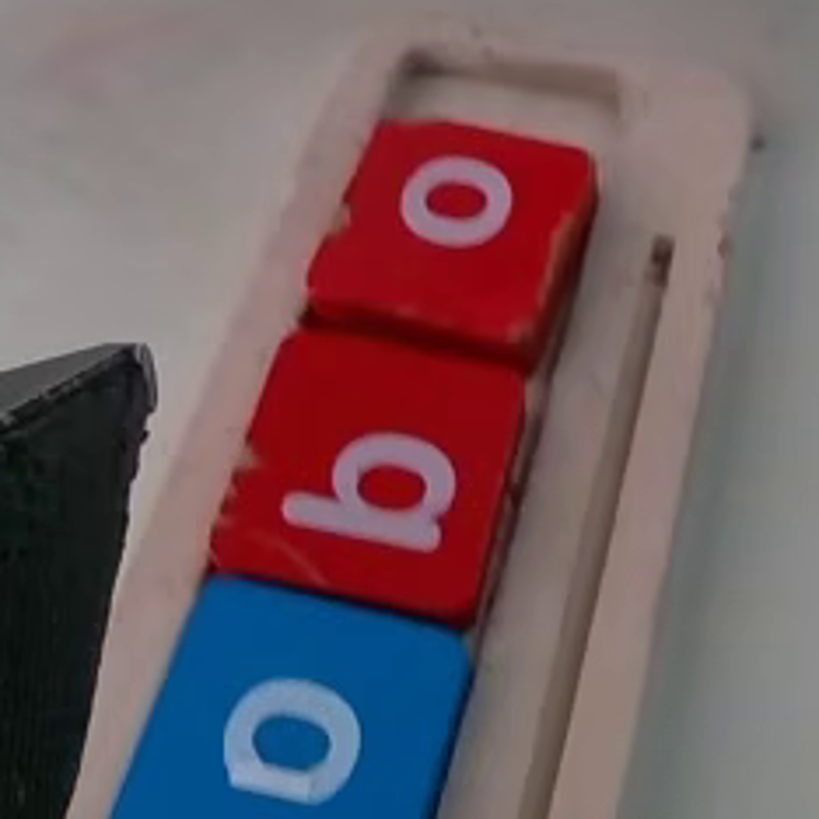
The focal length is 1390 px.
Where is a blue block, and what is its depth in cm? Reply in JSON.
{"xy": [288, 761], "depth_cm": 14.0}
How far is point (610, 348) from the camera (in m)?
0.17
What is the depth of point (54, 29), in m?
0.21
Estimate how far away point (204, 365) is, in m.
0.18
